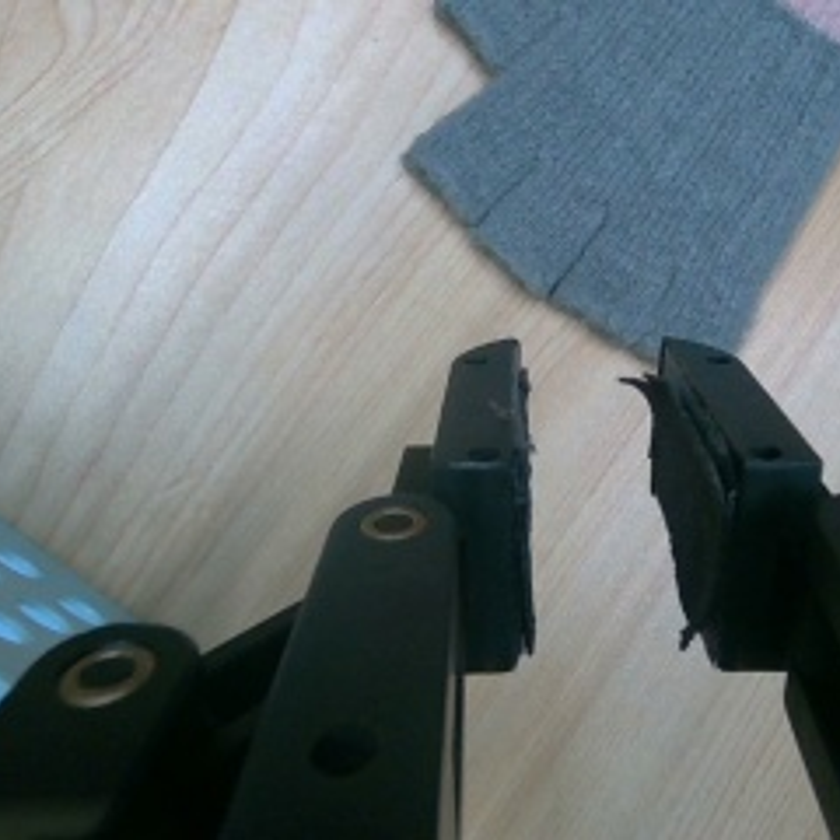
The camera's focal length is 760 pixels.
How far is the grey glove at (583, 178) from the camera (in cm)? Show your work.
True size ≈ 10.7 cm
Endpoints: (418, 178), (824, 178)
Apparent size = 824 - 418 = 406 px
Depth = focal length · true size / apparent size = 760 · 10.7 / 406 = 20.0 cm
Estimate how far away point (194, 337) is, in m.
0.172
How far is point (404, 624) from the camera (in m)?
0.064
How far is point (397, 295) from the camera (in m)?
0.181
